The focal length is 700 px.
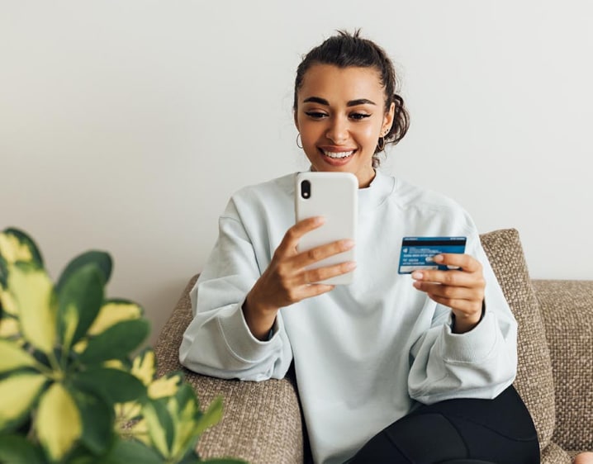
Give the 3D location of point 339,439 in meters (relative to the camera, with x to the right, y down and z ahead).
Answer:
(0.08, 0.40, 1.34)

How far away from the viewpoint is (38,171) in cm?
189

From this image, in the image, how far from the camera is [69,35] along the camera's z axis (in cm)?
179

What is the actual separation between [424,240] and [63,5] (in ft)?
3.84

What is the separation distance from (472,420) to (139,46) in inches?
47.1

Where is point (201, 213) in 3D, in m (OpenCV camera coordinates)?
(-0.26, -0.05, 1.88)

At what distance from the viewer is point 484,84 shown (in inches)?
69.4

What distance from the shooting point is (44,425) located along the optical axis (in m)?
0.39

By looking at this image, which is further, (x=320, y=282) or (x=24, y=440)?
(x=320, y=282)

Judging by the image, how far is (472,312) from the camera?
119 cm

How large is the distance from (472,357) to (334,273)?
0.32 meters

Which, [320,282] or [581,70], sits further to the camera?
[581,70]

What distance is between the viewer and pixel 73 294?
0.42 meters

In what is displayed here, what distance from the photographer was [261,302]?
1158 mm

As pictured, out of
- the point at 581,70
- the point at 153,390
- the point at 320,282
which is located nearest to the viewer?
the point at 153,390

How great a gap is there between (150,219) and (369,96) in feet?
2.58

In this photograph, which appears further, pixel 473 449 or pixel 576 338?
pixel 576 338

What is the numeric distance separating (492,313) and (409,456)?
30 cm

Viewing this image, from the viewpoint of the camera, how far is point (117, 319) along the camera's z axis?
1.49 ft

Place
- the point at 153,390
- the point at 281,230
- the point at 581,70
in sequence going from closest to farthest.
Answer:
the point at 153,390 < the point at 281,230 < the point at 581,70

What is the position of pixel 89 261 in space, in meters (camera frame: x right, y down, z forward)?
(-0.15, 0.02, 0.50)

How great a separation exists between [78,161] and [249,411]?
996mm

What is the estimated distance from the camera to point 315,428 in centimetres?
134
